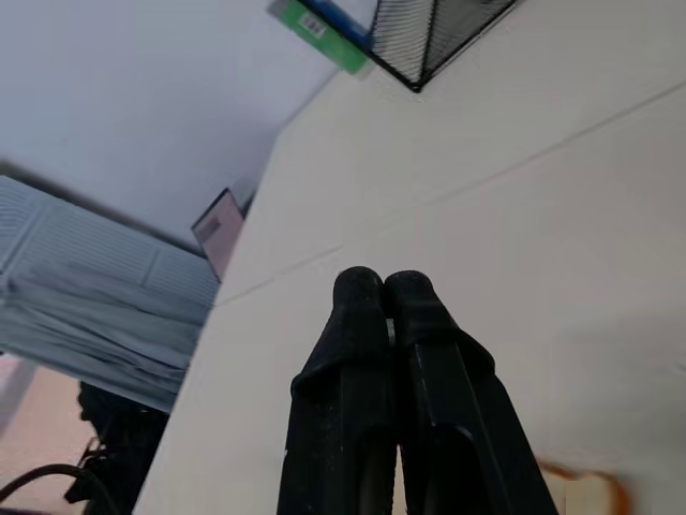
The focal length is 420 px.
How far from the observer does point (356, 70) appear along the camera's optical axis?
526 millimetres

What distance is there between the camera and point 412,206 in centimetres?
33.1

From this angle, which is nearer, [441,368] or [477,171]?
[441,368]

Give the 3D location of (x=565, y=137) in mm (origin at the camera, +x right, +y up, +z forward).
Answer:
(124, 67, 233)

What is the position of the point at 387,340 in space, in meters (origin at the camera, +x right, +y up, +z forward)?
(0.007, -0.013, 0.068)

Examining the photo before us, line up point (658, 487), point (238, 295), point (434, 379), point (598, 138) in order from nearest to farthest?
1. point (434, 379)
2. point (658, 487)
3. point (598, 138)
4. point (238, 295)

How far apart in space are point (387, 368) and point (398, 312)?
0.060ft

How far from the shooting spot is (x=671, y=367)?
149mm

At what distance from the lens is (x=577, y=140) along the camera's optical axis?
226mm

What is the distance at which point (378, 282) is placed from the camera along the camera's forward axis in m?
0.093

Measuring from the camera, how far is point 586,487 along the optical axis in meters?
0.152

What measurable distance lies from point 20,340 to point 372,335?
1381mm

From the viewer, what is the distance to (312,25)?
1.506ft

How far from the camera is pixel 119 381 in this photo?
1.215 meters

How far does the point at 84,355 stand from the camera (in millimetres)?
1189

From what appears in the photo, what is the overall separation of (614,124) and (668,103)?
0.073ft

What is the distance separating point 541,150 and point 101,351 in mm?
1297

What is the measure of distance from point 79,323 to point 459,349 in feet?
4.487

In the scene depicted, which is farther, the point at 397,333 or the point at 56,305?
the point at 56,305

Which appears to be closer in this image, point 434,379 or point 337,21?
point 434,379

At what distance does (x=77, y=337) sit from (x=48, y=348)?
0.073 m

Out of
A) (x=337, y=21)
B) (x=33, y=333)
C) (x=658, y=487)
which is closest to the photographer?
(x=658, y=487)

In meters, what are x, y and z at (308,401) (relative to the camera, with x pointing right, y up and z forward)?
(-0.005, -0.021, 0.063)
